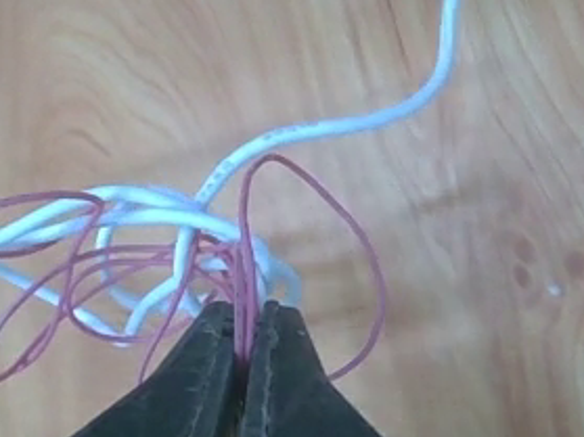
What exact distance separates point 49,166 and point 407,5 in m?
0.10

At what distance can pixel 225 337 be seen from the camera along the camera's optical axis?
12.4 centimetres

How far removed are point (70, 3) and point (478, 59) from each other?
11.1cm

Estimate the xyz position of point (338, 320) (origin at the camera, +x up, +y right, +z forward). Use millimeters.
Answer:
(-24, 10, 206)

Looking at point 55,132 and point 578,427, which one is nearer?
point 578,427

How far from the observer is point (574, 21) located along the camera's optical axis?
0.637 ft

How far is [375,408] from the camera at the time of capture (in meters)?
0.20

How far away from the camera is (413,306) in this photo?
0.658ft

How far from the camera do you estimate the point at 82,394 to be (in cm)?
22.8

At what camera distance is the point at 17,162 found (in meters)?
0.24

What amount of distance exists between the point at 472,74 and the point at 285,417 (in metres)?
0.13

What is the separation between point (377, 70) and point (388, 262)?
0.146ft

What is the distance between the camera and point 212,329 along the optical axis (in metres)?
0.13

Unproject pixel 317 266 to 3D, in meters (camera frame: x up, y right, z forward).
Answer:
(-0.011, 0.006, 0.209)

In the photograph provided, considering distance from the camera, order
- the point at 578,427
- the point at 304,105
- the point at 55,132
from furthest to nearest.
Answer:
the point at 55,132, the point at 304,105, the point at 578,427

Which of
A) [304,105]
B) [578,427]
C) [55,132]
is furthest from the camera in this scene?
[55,132]

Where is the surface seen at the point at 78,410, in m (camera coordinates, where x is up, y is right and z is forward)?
(-0.049, -0.055, 0.228)

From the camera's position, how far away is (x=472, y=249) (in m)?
0.20

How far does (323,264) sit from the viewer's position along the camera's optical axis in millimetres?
209

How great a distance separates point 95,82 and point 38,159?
0.086 feet

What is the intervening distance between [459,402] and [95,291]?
0.10m
